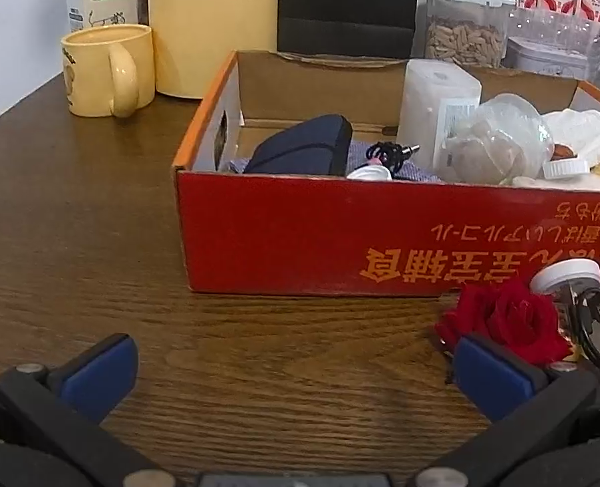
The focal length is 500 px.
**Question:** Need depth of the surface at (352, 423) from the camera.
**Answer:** 19.9 centimeters

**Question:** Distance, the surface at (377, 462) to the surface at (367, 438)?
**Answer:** 1.2 centimeters

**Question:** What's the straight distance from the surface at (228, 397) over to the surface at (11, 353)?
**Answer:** 11.3 centimeters

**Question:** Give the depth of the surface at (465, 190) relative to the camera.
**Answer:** 21.7 centimeters

